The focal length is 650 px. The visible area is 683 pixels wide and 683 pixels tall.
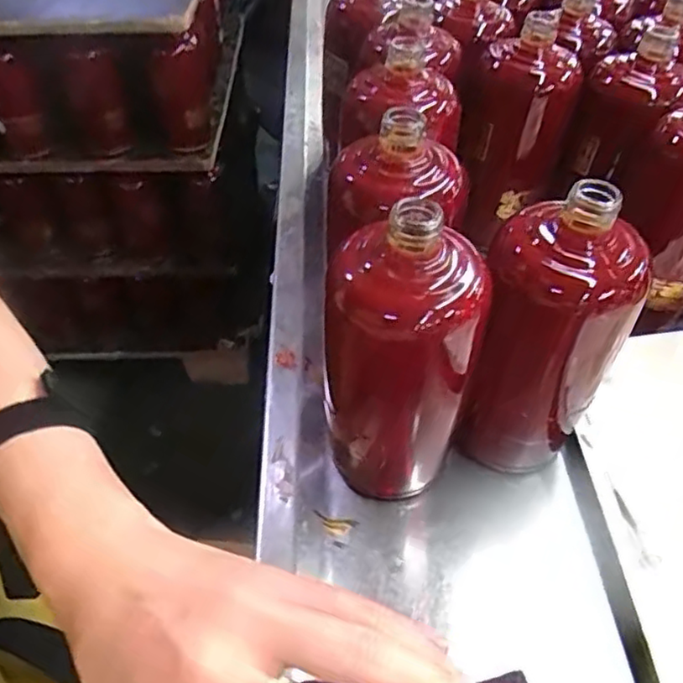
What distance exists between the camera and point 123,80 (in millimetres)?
958

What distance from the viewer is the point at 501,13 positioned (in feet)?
1.86

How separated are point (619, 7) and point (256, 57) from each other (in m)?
0.99

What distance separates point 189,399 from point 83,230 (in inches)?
16.15

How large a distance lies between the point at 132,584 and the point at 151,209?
0.95 metres

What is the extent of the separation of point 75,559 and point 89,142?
869 millimetres

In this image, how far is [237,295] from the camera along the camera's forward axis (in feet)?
4.22

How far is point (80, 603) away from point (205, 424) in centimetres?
111.2

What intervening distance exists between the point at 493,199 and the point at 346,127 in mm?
155

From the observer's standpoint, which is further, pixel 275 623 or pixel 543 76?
pixel 543 76

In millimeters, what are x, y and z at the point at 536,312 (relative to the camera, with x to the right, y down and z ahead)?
(102, -15, 339)

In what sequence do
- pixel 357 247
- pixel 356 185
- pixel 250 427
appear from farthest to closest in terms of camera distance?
pixel 250 427 > pixel 356 185 > pixel 357 247

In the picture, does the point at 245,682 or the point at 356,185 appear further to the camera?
the point at 356,185

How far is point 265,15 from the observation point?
1.40 meters

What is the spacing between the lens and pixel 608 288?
320 mm

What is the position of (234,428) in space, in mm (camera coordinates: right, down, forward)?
(-222, 180, 1352)

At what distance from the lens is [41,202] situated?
1108 millimetres

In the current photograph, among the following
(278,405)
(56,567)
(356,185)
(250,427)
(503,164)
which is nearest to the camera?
(56,567)

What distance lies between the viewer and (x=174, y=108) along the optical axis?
98.3 centimetres

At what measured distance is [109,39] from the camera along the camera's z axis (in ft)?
3.04

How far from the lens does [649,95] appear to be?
1.606ft

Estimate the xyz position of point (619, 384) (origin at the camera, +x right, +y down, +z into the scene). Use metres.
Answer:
(0.196, 0.030, 0.458)
